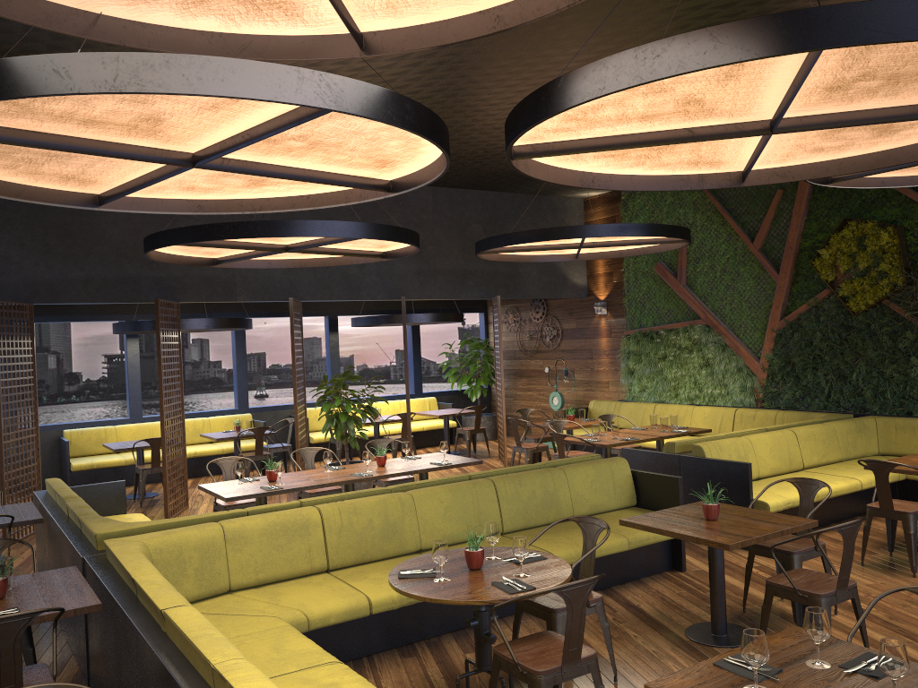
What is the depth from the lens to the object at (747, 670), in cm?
295.2
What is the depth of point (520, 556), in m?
4.200
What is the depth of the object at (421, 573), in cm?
436.6
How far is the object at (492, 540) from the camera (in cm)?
460.8
